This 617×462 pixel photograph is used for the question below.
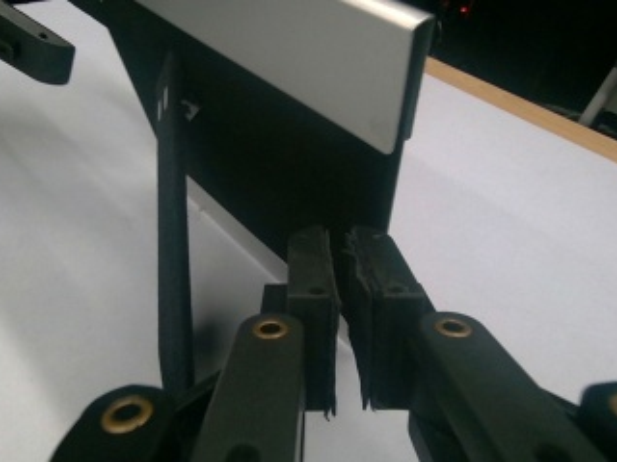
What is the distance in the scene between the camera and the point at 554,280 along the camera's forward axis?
249 mm

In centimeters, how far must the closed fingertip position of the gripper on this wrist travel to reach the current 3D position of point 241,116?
6.5

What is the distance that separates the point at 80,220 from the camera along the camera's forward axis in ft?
0.76

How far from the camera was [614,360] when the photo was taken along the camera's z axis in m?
0.22

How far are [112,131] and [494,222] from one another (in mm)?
270

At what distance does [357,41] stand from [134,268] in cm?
17.6

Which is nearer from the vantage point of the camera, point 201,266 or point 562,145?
point 201,266

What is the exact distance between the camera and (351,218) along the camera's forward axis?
11.6cm

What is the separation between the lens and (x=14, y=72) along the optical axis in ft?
1.09

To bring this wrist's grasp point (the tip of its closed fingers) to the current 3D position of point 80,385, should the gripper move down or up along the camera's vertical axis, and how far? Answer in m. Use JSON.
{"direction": "down", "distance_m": 0.057}

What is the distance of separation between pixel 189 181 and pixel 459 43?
162.4 cm

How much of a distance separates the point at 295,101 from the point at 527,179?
27.5 centimetres

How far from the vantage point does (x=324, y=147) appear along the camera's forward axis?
99 millimetres

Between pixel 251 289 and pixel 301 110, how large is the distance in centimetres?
13.4

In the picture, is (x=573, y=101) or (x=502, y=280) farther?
(x=573, y=101)

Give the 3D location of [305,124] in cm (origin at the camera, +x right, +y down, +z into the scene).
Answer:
(-0.1, -2.5, 10.0)

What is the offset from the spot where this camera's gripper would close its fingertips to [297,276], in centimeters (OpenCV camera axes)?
(-0.9, 0.2, -3.1)

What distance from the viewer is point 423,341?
0.07 m

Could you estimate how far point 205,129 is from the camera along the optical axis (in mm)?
175

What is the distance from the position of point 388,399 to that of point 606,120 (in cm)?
177.8

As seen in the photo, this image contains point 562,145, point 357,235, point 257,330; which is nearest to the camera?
point 257,330

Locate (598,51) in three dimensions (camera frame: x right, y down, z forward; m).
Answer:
(0.949, -0.590, 1.375)

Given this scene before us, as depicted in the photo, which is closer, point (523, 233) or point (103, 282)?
point (103, 282)

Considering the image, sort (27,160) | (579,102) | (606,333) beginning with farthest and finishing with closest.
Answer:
(579,102), (27,160), (606,333)

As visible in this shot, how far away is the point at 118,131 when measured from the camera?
0.967 ft

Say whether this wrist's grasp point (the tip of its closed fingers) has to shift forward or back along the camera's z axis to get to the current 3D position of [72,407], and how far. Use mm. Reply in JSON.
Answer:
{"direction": "forward", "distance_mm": 51}

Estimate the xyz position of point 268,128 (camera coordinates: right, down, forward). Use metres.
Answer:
(-0.013, -0.034, 0.138)
